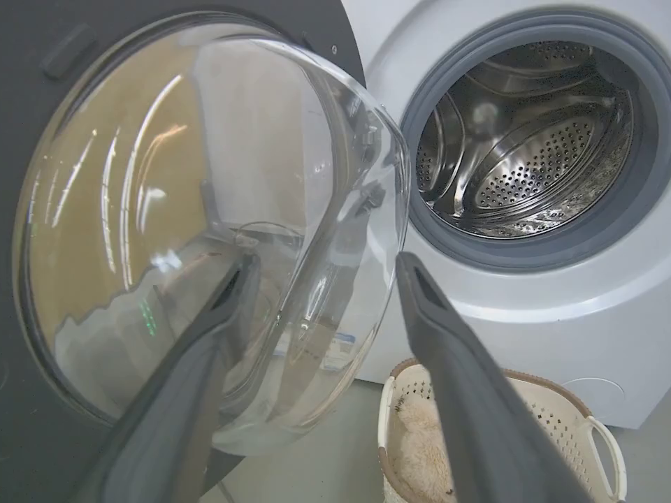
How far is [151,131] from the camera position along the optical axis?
0.172 meters

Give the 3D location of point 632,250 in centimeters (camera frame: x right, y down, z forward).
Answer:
(41.3, -0.1, 46.1)

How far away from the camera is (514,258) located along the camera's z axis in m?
0.512

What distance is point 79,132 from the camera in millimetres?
155

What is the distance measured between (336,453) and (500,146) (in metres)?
0.733

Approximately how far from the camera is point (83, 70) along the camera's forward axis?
151mm

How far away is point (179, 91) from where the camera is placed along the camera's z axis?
0.583 ft

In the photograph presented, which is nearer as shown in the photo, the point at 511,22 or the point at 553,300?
the point at 511,22

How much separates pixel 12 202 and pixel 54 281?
0.130ft

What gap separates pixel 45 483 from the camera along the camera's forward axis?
178 millimetres

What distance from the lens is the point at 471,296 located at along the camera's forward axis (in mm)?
555

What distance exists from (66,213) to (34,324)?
5.5cm

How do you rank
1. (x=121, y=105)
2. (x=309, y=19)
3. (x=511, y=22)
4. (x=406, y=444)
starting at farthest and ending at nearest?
(x=406, y=444) > (x=511, y=22) > (x=309, y=19) > (x=121, y=105)

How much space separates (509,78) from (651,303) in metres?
0.500

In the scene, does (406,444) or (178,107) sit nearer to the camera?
(178,107)

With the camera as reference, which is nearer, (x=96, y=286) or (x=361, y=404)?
(x=96, y=286)

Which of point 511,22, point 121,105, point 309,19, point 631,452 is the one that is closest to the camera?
point 121,105

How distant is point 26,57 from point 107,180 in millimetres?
58

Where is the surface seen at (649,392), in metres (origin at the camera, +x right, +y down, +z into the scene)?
(0.524, 0.236, 0.548)

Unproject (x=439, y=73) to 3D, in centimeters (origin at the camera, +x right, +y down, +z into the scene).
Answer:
(12.8, -22.0, 41.2)

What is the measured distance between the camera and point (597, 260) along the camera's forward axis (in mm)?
479

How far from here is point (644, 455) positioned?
0.584 meters

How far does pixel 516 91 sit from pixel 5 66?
0.829 metres
